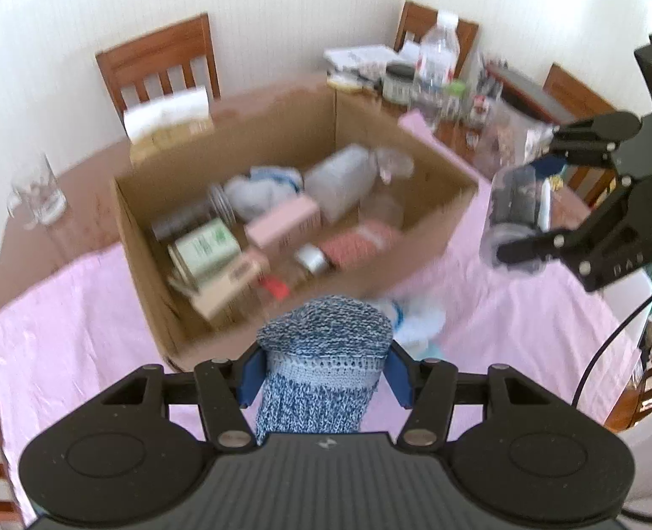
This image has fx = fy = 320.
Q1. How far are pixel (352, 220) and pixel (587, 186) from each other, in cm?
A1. 93.2 cm.

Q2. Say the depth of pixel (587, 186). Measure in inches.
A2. 29.4 in.

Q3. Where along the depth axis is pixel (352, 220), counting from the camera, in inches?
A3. 14.5 in.

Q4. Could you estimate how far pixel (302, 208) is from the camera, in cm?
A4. 32.5 cm.

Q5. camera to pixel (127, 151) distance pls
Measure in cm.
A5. 46.8 cm.

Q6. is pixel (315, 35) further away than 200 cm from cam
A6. Nope.

